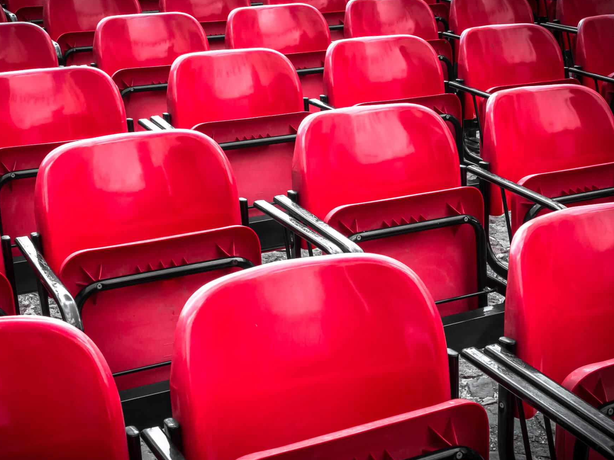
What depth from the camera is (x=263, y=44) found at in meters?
3.69

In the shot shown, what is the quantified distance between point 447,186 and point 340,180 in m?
0.36

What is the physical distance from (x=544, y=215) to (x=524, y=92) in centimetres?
106

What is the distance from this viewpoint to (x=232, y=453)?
123 centimetres

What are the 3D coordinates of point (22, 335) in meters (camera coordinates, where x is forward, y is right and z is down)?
(1.11, -0.43, 0.16)

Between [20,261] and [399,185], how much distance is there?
1.22 m

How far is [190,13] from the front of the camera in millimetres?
4230

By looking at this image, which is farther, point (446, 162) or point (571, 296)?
point (446, 162)

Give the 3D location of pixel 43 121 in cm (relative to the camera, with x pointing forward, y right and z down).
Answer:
(251, -89, -37)

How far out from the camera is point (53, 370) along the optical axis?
1.12m

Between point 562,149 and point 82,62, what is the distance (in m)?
2.42

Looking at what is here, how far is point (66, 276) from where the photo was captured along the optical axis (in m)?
1.73

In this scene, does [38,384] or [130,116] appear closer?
[38,384]

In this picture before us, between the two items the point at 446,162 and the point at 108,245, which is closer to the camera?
the point at 108,245

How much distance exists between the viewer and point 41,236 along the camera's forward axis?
6.13 feet

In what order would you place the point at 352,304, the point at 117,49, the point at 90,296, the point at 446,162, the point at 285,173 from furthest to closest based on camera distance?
1. the point at 117,49
2. the point at 285,173
3. the point at 446,162
4. the point at 90,296
5. the point at 352,304

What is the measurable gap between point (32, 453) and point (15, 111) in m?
1.67

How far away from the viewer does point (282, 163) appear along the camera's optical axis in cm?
280

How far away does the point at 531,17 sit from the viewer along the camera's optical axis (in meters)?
4.29

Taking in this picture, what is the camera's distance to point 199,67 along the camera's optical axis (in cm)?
280

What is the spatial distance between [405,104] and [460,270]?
523mm

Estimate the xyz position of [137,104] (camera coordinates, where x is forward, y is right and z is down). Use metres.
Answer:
(3.27, -0.75, -0.55)

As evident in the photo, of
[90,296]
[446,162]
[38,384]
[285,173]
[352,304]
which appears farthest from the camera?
[285,173]
